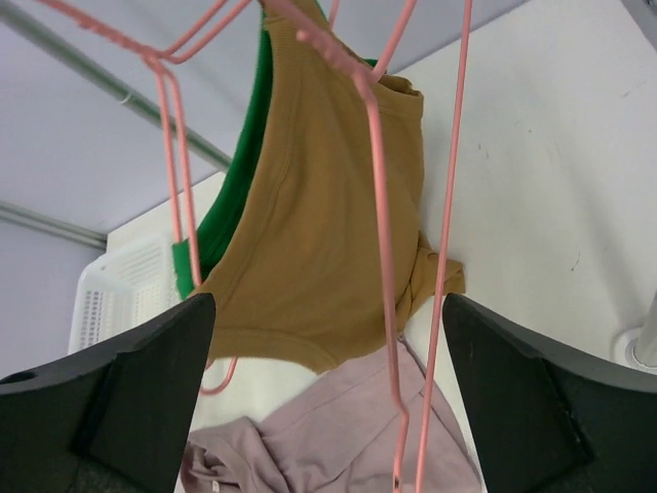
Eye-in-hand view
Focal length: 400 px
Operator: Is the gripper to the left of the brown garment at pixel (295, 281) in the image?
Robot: no
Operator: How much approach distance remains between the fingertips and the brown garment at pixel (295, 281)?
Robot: 11.4 centimetres or so.
